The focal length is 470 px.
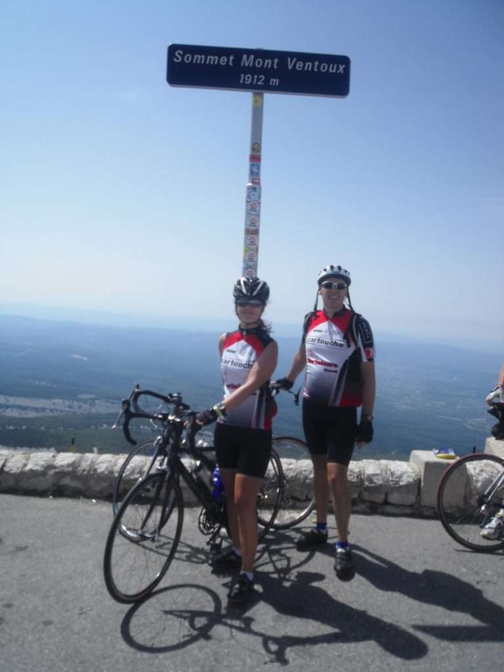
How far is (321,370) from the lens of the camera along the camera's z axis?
380 centimetres

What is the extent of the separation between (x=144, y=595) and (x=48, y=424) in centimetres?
3950

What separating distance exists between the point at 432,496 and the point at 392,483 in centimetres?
41

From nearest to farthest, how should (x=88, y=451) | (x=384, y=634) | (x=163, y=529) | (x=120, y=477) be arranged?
(x=384, y=634) → (x=163, y=529) → (x=120, y=477) → (x=88, y=451)

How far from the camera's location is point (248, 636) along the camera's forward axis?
284 centimetres

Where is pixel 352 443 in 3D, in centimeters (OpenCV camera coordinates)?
(80, 85, 372)

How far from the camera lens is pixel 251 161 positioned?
4.58 meters

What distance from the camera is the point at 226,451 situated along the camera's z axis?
11.4 feet

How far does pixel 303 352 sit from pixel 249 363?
91 cm

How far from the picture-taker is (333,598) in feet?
10.8

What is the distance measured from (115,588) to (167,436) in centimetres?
101

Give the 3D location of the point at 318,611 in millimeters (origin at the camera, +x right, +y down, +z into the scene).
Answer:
(444, 1840, 3115)

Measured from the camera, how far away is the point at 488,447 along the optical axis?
509 cm

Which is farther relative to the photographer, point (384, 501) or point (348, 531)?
point (384, 501)

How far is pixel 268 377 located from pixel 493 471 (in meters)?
2.66

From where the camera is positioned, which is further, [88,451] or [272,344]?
[88,451]

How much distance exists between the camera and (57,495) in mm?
4746

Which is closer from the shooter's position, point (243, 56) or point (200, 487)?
point (200, 487)

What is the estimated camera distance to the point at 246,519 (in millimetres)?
3314

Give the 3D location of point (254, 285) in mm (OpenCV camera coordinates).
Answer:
(17, -370, 3441)

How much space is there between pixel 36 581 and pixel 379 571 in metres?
2.56

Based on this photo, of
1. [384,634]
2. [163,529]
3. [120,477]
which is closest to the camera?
[384,634]

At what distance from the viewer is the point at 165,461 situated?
3.44 metres
